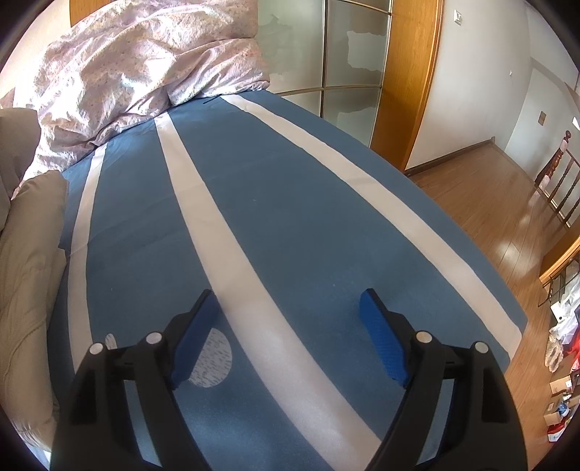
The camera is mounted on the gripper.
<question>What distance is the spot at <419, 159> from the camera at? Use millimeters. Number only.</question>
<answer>1253</answer>
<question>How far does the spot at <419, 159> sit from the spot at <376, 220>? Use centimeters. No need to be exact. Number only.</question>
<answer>146</answer>
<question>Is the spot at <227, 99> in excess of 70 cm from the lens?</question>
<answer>no</answer>
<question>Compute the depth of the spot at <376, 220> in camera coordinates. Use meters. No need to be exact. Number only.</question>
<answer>0.16</answer>
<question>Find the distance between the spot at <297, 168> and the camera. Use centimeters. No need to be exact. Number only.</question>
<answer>20</answer>
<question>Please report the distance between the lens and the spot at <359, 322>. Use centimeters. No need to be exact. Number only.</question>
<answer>11</answer>
